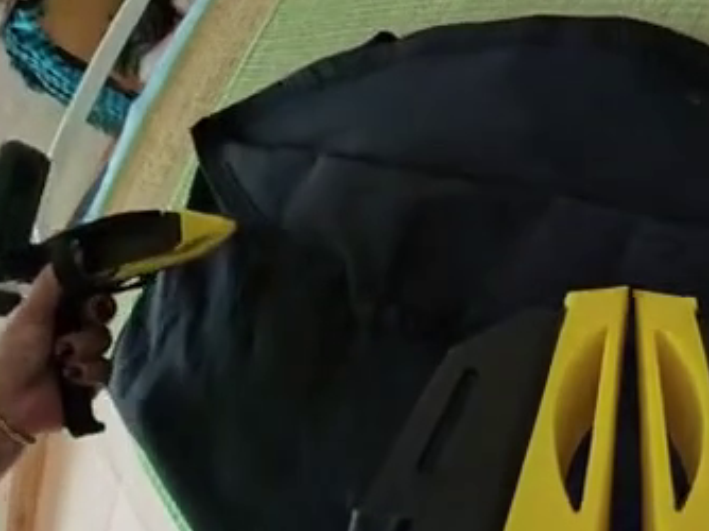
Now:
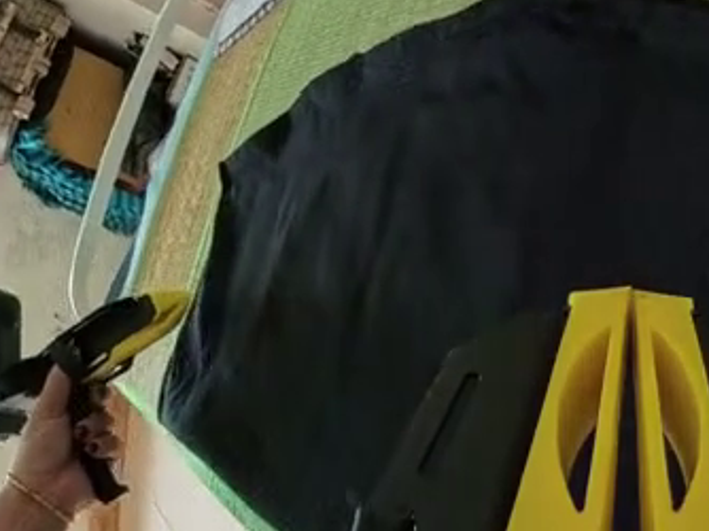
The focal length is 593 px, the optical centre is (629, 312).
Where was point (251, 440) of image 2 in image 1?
[203, 449]
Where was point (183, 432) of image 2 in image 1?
[131, 414]
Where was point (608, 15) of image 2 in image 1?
[693, 75]
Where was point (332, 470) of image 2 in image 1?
[291, 518]
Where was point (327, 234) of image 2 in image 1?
[317, 237]
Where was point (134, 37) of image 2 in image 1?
out of view
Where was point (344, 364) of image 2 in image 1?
[318, 399]
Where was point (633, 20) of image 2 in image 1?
out of view
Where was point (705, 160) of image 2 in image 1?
out of view
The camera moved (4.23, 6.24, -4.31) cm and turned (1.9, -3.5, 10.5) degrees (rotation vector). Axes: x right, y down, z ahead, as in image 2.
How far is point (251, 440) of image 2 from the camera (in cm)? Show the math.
In image 1: (203, 449)
Lens distortion: too large to triangulate
Depth ~ 42.7 cm
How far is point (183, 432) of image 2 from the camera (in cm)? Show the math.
In image 1: (131, 414)
Lens distortion: too large to triangulate
Depth ~ 48.5 cm
